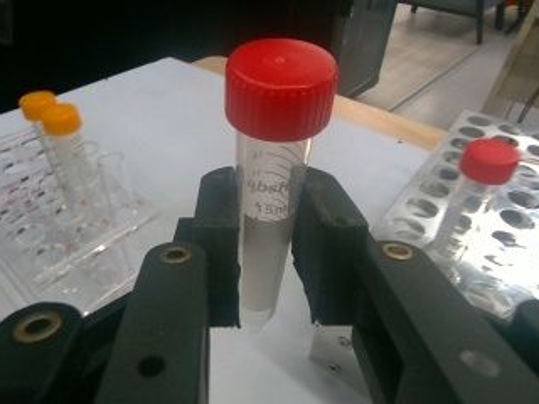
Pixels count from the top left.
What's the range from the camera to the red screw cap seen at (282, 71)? ~58 millimeters
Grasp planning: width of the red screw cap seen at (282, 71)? ~18 millimeters
